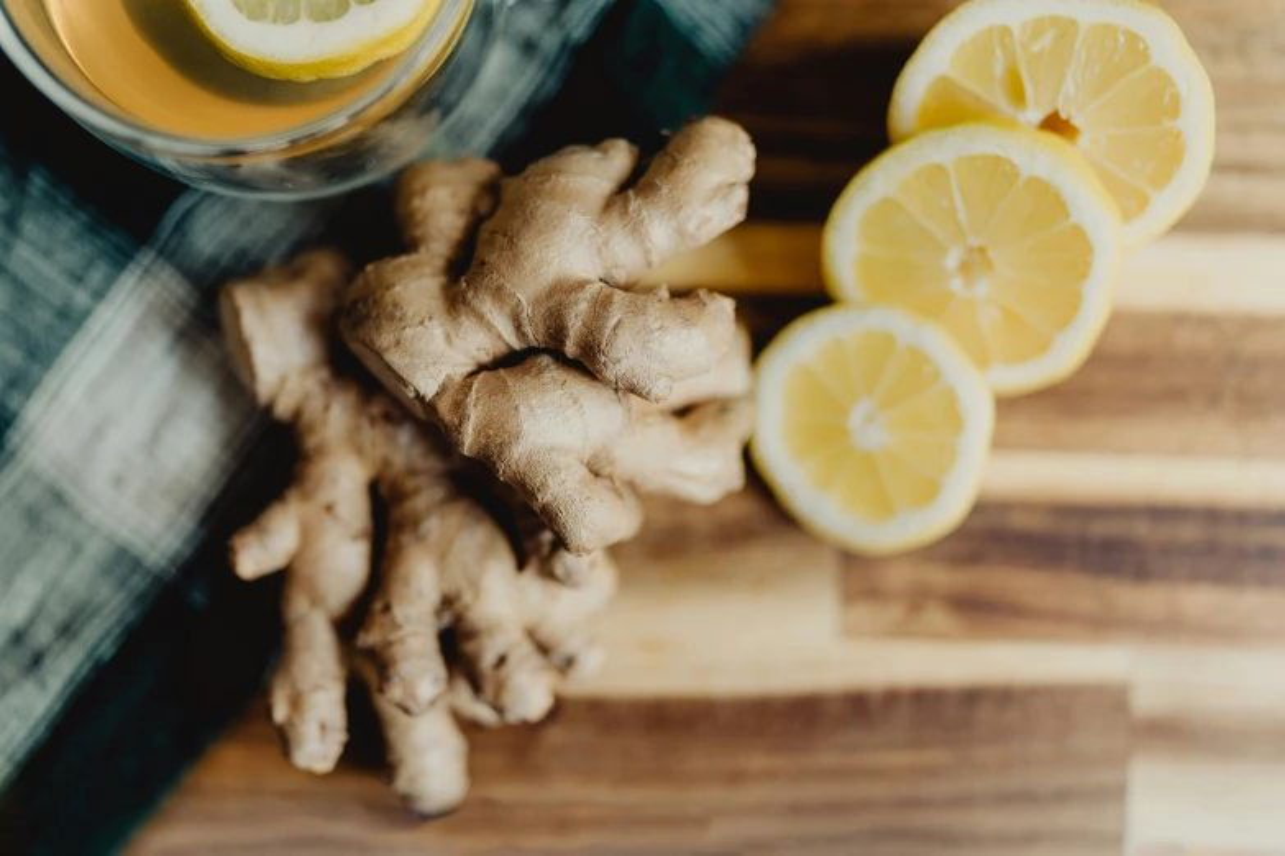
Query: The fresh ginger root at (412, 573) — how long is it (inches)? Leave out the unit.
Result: 4.5
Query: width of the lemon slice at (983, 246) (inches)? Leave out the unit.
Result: 2.4
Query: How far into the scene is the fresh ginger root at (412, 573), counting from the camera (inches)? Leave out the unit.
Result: 15.6
